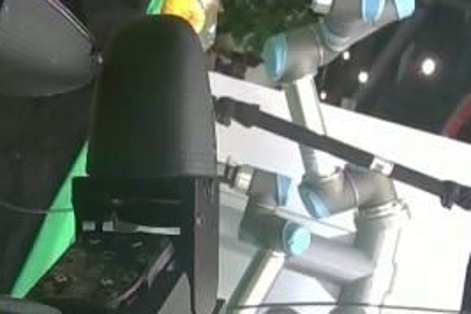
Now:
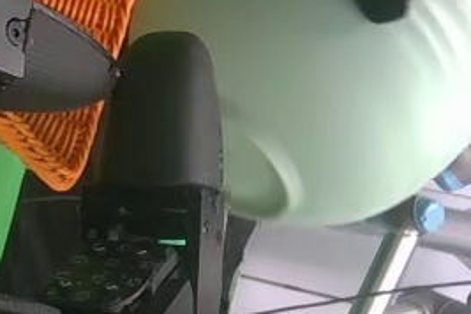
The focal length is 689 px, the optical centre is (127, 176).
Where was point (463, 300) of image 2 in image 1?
out of view
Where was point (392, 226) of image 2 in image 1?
[262, 246]
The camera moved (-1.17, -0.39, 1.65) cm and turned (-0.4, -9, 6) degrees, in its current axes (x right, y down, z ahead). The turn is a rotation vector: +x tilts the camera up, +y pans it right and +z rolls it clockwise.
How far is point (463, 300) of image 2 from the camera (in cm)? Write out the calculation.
In image 1: out of view, so can't triangulate
Depth ≈ 165.0 cm
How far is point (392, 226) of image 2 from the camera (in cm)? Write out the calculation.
In image 1: (262, 246)
Lens distortion: small
Corrected for the turn = (262, 246) rotated by (0.4, 9, -6) degrees = (385, 223)
Disparity in x = 385 − 392 = -7 px, too small to triangulate
Depth ≈ 145.8 cm
